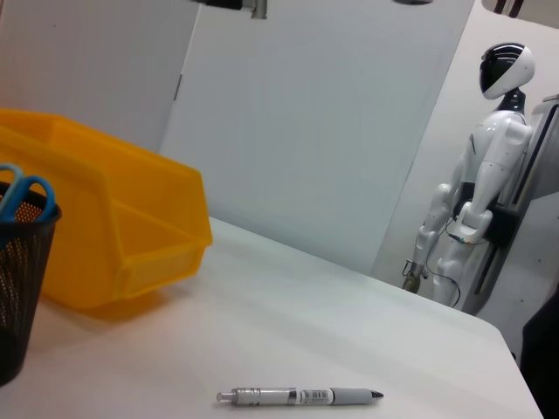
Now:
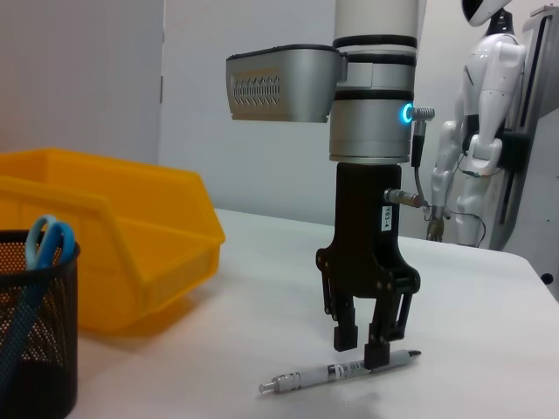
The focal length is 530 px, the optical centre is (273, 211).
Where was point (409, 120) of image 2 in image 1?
moved
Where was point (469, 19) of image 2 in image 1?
[484, 91]
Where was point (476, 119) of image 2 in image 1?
[472, 187]
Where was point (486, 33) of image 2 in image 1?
[498, 108]
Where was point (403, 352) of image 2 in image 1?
[366, 391]
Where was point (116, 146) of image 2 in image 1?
[122, 131]
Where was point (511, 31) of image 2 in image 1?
[521, 111]
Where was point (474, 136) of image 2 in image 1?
[467, 203]
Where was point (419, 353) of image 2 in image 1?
[382, 395]
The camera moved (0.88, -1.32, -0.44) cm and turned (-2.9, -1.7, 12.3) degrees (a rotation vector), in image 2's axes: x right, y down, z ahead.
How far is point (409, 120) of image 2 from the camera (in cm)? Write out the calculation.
Same point in image 1: it moved, so can't triangulate
Estimated depth ≈ 32.3 cm
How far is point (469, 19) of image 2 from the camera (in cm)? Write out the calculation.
Same point in image 1: (484, 91)
Lens distortion: small
With the camera's turn undone = (484, 91) rotated by (2.9, 1.7, -12.3) degrees = (471, 16)
Disparity in y = 16 − 19 = -3 px, too small to triangulate
Estimated depth ≈ 192.0 cm
